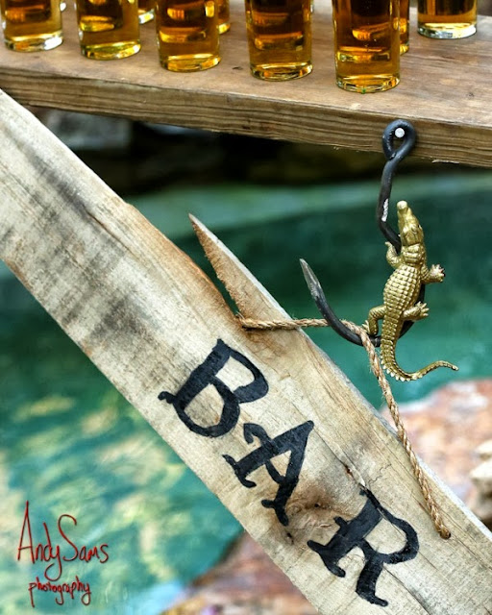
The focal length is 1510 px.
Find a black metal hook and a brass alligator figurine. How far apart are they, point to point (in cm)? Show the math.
Black metal hook: pixel (383, 225), depth ≈ 89.7 cm
Brass alligator figurine: pixel (404, 293), depth ≈ 89.4 cm
Gap across the image ≈ 4.2 cm
Depth gap = 89.7 − 89.4 = 0.3 cm
Total distance = √(gap across the image² + depth gap²) = √(4.2² + 0.3²) = 4.2 cm
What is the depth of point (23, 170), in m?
1.01
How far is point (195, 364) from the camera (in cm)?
95.3
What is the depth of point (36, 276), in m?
1.00
